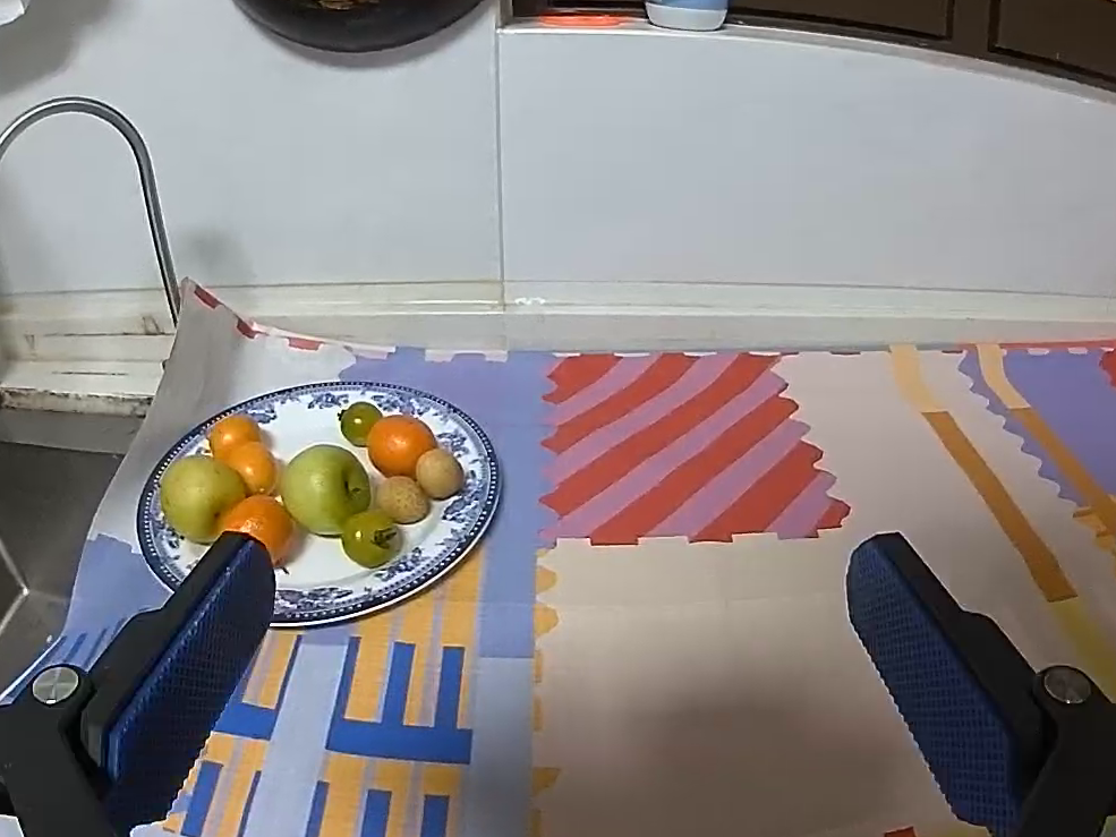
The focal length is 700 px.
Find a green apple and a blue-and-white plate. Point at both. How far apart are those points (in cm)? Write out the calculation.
Green apple: at (326, 483), depth: about 34.4 cm
Blue-and-white plate: at (320, 586), depth: about 32.3 cm
Gap across the image: about 5.0 cm
Depth gap = 34.4 - 32.3 = 2.1 cm
Total distance = sqrt(gap across the image^2 + depth gap^2) = sqrt(5.0^2 + 2.1^2) = 5.4 cm
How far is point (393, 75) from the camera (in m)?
0.45
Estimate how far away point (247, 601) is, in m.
0.09
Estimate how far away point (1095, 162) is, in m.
0.46
